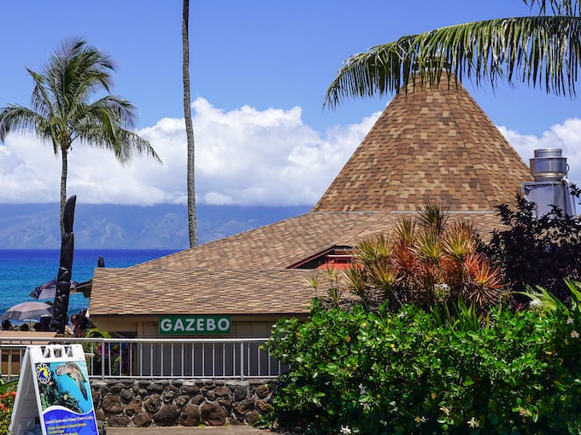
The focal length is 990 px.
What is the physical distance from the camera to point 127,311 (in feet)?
57.0

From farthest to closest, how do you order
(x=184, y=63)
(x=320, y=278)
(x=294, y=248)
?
(x=184, y=63) > (x=294, y=248) > (x=320, y=278)

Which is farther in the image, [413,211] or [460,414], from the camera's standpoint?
[413,211]

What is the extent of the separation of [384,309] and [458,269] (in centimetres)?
144

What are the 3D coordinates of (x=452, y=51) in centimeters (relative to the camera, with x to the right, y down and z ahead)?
(226, -233, 1415)

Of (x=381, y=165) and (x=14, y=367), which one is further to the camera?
(x=381, y=165)

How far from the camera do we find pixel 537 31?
13887 millimetres

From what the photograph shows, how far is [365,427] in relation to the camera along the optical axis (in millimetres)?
14017

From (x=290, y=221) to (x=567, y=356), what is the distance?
14.2 metres

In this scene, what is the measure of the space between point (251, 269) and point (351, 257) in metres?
2.69

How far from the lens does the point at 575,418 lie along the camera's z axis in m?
12.7

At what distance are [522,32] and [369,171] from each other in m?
12.7

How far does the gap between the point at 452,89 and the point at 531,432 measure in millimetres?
16714

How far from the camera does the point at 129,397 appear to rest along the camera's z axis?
15568 mm

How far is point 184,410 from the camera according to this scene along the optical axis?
15.6 meters

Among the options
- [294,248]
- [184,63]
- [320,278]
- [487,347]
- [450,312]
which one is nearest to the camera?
[487,347]

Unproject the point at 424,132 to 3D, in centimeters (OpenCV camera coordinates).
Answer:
(355, -227, 2686)

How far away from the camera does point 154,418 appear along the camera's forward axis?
15.6 meters

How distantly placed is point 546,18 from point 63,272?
1585 cm

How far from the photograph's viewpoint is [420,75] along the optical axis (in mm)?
15183

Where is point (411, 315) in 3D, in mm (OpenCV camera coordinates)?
(1724, 1402, 14503)

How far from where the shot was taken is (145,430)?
1527cm

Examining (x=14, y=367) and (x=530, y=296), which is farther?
(x=14, y=367)
